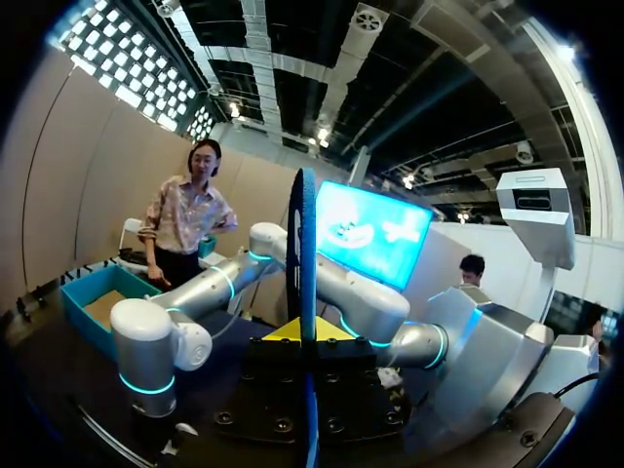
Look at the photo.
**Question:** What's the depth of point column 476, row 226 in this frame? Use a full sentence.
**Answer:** Along the camera's viewing axis, point column 476, row 226 is 234.0 centimetres out.

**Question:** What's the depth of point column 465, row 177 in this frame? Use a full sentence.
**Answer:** Along the camera's viewing axis, point column 465, row 177 is 533.2 centimetres out.

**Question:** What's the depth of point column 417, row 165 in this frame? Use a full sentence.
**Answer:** Along the camera's viewing axis, point column 417, row 165 is 623.9 centimetres out.

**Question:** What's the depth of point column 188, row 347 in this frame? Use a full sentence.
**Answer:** Along the camera's viewing axis, point column 188, row 347 is 25.0 centimetres out.

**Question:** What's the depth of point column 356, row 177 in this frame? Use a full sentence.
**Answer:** Along the camera's viewing axis, point column 356, row 177 is 699.8 centimetres out.

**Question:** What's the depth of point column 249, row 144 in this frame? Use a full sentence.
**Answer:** Along the camera's viewing axis, point column 249, row 144 is 774.4 centimetres out.

